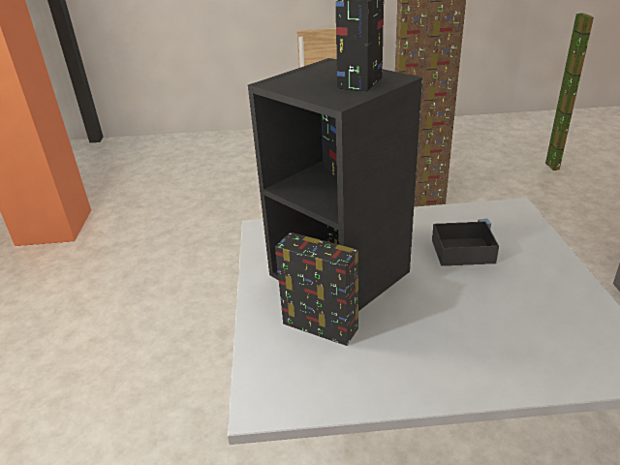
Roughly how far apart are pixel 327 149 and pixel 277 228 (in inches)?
9.17

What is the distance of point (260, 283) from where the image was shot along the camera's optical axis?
1.39 metres

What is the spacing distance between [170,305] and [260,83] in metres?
1.49

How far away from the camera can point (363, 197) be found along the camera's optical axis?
44.26 inches

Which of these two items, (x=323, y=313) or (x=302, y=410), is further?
(x=323, y=313)

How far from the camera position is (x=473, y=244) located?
1.48 m

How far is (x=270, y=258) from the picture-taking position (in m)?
1.37

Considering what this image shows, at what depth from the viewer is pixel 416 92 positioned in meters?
1.12

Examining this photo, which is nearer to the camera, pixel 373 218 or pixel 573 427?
pixel 373 218

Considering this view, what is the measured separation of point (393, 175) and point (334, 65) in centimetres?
29.4

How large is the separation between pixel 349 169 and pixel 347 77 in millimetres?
186

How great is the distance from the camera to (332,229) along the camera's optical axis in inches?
56.54

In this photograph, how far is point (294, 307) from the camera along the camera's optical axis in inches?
47.43

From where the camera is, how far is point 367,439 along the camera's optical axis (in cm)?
176.4

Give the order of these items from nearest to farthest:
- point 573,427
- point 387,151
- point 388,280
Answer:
point 387,151 < point 388,280 < point 573,427

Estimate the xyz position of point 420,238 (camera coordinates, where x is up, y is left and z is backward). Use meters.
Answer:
(-0.018, -0.315, -1.524)

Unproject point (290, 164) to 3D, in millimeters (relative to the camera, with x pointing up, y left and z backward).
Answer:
(166, 48, -1300)

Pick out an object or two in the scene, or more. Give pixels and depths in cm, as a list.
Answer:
- bin (464, 238): 150.8 cm
- box (358, 44): 102.3 cm
